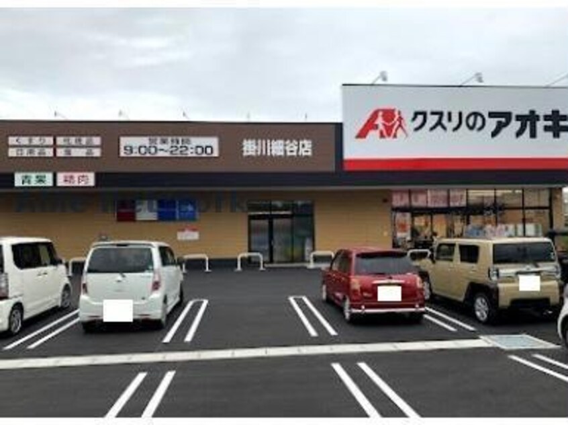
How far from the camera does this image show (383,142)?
25.2 m

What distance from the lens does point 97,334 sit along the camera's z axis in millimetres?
12273

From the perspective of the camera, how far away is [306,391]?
25.7 feet

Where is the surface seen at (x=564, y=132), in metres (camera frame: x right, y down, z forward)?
(10.92, -3.13, 26.27)

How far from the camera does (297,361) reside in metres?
9.67

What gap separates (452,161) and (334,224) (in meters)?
5.06

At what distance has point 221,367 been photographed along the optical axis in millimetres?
9359

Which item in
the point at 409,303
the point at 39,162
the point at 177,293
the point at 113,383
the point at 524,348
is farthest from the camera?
the point at 39,162

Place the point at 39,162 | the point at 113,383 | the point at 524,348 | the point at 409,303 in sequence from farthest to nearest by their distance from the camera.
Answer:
the point at 39,162 → the point at 409,303 → the point at 524,348 → the point at 113,383

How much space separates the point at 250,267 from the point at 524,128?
38.9 feet

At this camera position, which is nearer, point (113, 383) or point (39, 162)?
point (113, 383)

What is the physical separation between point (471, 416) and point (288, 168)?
59.9 ft

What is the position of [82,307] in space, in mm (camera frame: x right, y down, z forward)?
(-3574, 1683, 11945)

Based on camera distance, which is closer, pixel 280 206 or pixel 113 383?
pixel 113 383

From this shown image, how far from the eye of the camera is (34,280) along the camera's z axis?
13.2m

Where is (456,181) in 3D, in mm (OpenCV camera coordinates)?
(6350, -1122, 24766)

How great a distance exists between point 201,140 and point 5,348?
1428 cm

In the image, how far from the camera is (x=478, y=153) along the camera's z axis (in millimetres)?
25719

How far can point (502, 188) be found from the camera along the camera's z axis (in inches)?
1055

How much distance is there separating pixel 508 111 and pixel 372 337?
57.3ft

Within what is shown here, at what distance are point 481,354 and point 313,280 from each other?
11119mm

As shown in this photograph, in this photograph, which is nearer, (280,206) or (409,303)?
(409,303)

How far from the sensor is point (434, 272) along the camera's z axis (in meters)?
15.1
